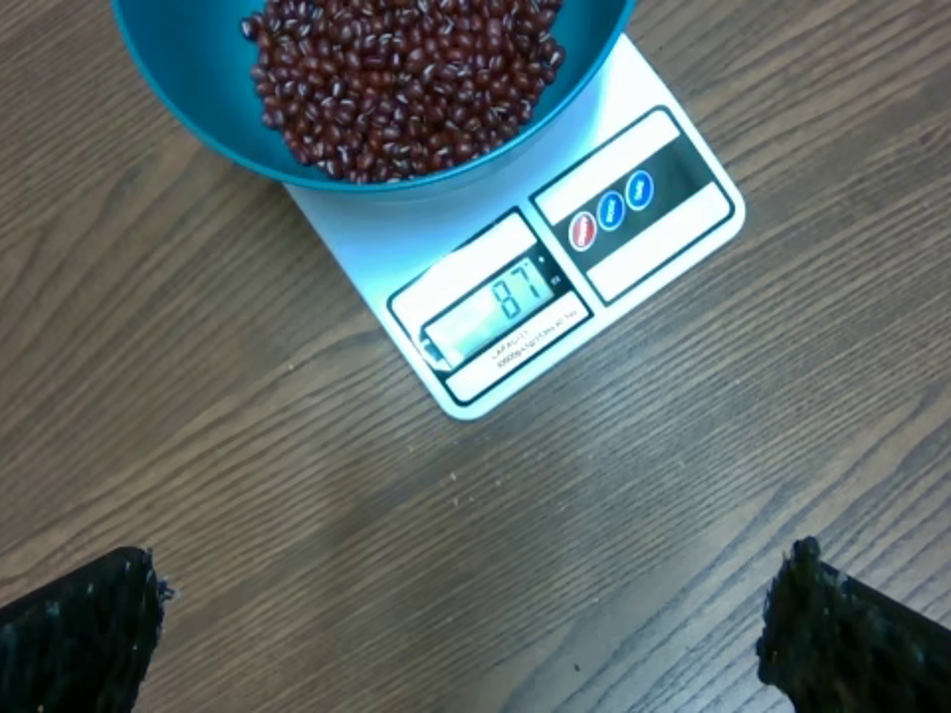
Relative to the gripper, where exactly is the bowl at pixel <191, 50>: left/right, above/below, ahead/behind?
a) 0.100 m to the right, 0.071 m down, 0.180 m forward b) 0.100 m to the right, 0.071 m up, 0.180 m forward c) 0.100 m to the left, 0.071 m up, 0.180 m forward d) 0.100 m to the left, 0.071 m down, 0.180 m forward
c)
Q: how far are the fingertips from the display at pixel <518, 294>?
a) 0.183 m b) 0.114 m
a)
